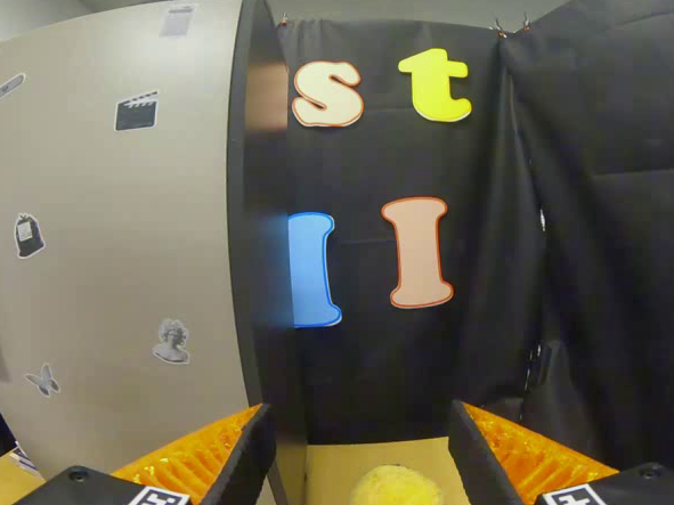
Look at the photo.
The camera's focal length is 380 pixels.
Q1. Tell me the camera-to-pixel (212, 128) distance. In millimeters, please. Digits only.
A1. 335

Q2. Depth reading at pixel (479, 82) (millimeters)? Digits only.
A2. 916

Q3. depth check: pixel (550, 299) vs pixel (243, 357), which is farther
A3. pixel (550, 299)

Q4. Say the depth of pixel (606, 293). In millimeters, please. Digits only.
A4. 600

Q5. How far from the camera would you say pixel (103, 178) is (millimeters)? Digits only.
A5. 298

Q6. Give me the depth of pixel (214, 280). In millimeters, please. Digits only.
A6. 344

